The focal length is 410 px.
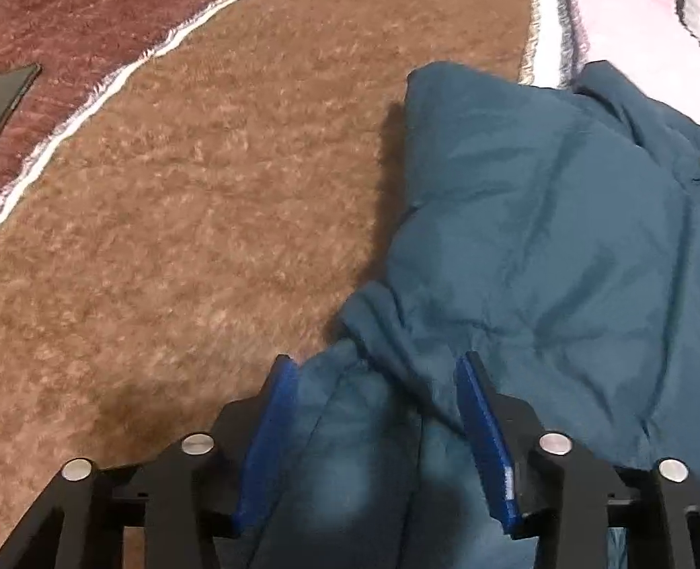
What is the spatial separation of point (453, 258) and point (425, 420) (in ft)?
0.202

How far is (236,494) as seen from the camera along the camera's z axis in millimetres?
67

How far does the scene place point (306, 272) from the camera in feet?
0.661

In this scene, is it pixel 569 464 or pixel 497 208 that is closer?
pixel 569 464

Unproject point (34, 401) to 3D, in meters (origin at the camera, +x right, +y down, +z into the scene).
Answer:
(-0.159, 0.060, 0.160)

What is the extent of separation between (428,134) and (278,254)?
93mm

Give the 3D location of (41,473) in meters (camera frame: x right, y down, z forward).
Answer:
(-0.152, 0.093, 0.147)

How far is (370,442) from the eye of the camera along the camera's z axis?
0.143m

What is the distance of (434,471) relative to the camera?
13.9 cm

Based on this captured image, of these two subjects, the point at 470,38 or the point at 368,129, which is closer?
the point at 368,129

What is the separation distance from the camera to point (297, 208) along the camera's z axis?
216mm

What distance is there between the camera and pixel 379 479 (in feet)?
0.448

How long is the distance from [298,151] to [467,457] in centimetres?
18.4

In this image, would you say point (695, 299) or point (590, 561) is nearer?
point (590, 561)

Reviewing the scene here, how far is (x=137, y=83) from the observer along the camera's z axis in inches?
9.83

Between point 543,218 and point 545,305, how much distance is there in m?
0.038

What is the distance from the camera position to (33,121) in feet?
0.752

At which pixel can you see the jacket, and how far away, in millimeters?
[612,255], 153 millimeters
